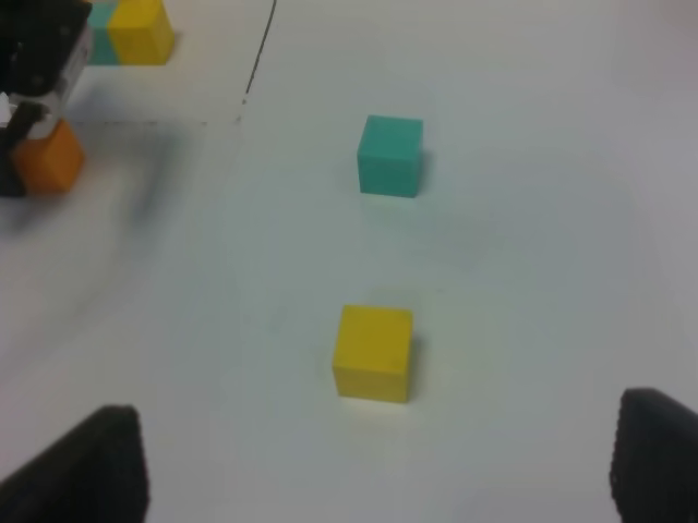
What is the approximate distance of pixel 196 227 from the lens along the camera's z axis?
0.43 metres

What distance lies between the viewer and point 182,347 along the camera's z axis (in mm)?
372

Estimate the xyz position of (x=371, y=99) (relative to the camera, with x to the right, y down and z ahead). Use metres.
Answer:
(0.019, -0.125, 0.495)

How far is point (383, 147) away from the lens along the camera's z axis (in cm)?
41.0

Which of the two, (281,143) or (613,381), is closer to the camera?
(613,381)

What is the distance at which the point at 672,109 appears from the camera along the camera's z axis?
1.519ft

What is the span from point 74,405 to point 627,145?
379 mm

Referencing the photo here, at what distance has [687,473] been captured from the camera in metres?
0.09

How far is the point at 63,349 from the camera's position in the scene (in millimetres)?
378

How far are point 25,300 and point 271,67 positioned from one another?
10.17 inches

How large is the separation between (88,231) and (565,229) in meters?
0.30

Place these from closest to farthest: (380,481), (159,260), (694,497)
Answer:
1. (694,497)
2. (380,481)
3. (159,260)

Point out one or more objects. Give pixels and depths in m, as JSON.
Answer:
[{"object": "teal block", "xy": [389, 156], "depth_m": 0.405}, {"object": "yellow block", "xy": [373, 351], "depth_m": 0.320}]

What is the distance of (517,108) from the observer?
477 mm

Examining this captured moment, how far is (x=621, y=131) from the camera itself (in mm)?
453

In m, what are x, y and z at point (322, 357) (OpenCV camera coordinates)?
(-0.013, 0.051, 0.361)

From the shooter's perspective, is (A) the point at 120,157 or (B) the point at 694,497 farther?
(A) the point at 120,157

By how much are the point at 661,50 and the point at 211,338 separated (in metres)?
0.40
